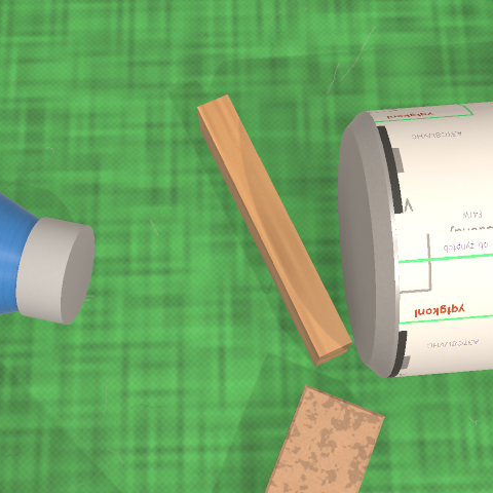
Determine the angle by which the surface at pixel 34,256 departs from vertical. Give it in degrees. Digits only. 88
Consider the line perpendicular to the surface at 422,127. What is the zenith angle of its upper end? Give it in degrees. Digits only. 34
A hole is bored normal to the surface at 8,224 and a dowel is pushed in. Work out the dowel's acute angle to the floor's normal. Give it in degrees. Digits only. 35
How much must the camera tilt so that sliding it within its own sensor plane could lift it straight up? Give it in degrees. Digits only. 73
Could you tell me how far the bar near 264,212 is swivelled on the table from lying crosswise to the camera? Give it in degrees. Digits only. 65
